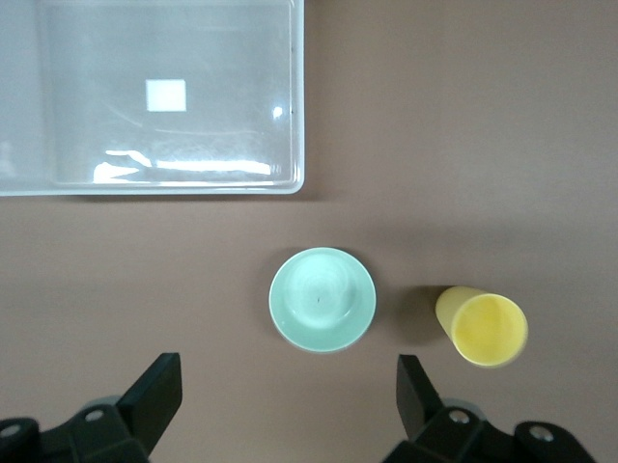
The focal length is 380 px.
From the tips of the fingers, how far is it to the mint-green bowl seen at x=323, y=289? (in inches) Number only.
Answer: 11.7
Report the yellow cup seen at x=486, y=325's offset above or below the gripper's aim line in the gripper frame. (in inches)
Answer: 2.5 down
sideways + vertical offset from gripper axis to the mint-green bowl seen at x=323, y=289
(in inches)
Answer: 0.9 right; 1.2 down
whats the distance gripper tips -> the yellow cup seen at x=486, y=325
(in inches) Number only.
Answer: 13.2
